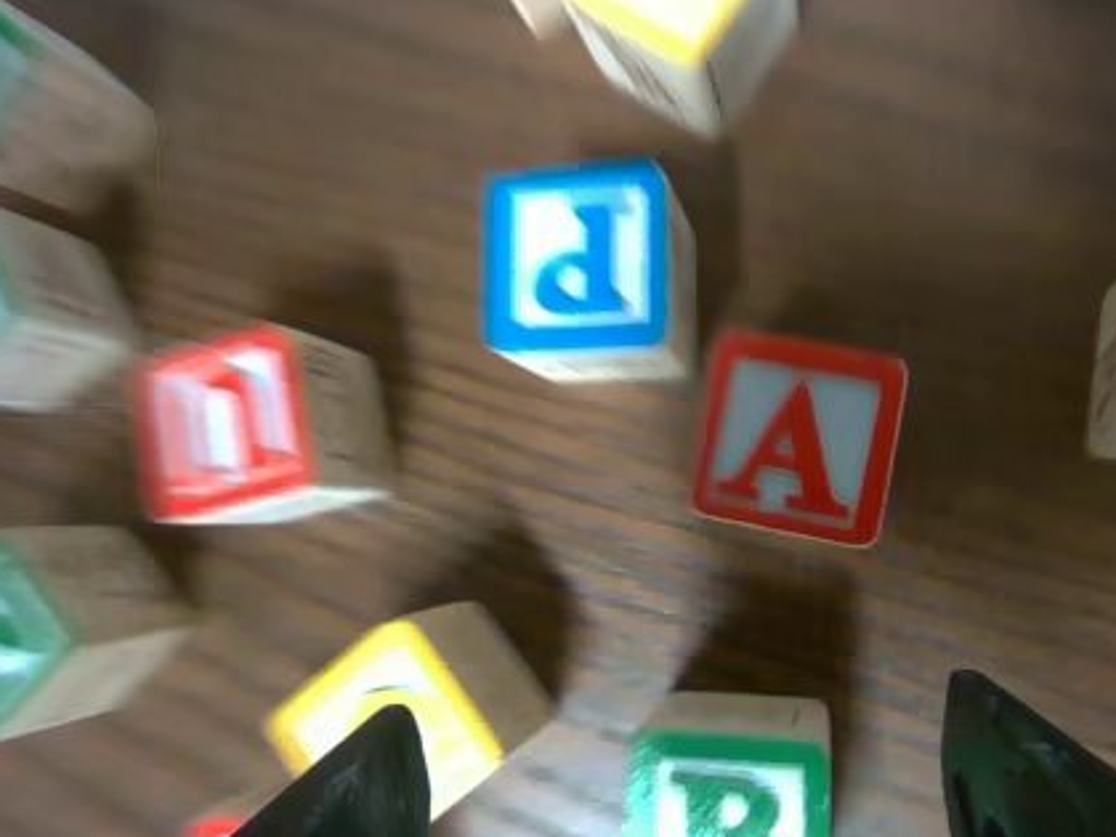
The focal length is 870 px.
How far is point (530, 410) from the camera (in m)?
0.172
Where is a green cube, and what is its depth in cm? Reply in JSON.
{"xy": [726, 825], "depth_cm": 12.8}
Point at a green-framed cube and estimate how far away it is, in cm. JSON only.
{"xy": [46, 623], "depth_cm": 15.4}
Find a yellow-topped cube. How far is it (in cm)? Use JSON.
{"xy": [437, 665], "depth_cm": 14.0}
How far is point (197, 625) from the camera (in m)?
0.182
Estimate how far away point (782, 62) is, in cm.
16.8
